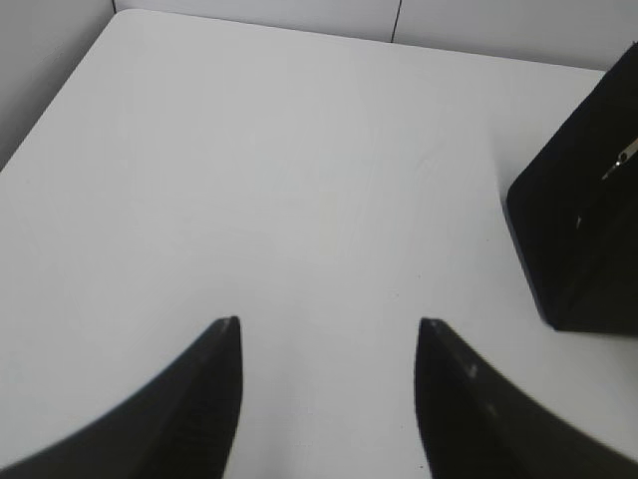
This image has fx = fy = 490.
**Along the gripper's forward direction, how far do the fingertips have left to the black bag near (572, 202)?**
approx. 0.26 meters

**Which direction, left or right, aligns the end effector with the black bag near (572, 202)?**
right

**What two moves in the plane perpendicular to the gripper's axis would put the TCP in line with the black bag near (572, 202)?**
right by 0.19 meters, down by 0.05 meters

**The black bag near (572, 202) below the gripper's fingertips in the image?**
no

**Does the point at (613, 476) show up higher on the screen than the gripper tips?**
no

